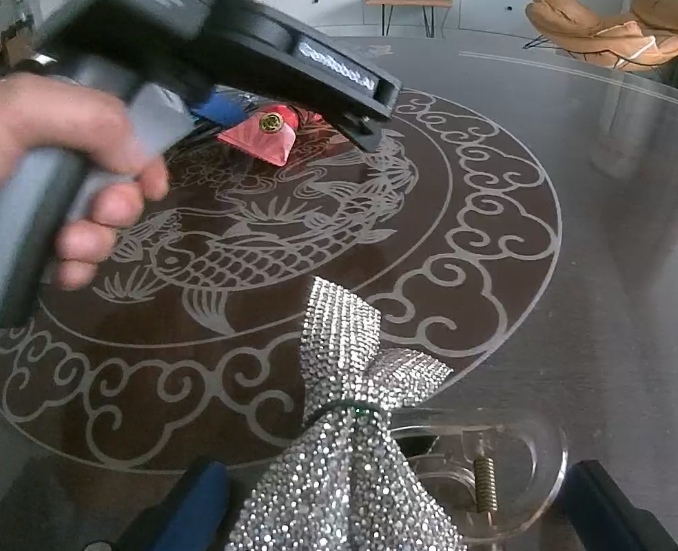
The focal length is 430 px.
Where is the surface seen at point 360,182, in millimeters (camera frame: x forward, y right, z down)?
(220, 10, -49)

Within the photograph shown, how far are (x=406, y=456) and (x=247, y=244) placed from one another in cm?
12.0

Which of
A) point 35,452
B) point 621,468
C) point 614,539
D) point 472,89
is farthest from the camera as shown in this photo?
point 472,89

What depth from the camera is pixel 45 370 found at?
15.2 cm

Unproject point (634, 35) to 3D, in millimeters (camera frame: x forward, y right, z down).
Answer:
(1209, 1124, -1048)

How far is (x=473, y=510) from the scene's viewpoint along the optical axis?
3.93 inches

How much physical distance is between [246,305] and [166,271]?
0.165 feet

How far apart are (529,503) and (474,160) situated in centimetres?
18.9

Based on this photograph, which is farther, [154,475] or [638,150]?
[638,150]

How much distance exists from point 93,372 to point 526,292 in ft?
0.586

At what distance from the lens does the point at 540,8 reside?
1.551m

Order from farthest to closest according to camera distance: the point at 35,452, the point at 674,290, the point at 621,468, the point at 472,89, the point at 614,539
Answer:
the point at 472,89 → the point at 674,290 → the point at 35,452 → the point at 621,468 → the point at 614,539

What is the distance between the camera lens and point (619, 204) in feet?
0.665

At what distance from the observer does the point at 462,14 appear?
225.2cm

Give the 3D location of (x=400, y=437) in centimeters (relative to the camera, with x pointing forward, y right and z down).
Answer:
(11.7, 1.8, 4.7)

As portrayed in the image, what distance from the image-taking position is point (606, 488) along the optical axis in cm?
7.7

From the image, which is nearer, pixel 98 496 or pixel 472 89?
pixel 98 496

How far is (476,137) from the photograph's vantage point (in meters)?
0.255

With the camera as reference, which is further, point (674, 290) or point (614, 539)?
point (674, 290)

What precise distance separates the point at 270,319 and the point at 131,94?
9.8cm

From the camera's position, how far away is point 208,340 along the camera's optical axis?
154 millimetres

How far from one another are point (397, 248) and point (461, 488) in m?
0.105

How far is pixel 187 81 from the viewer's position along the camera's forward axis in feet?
0.415
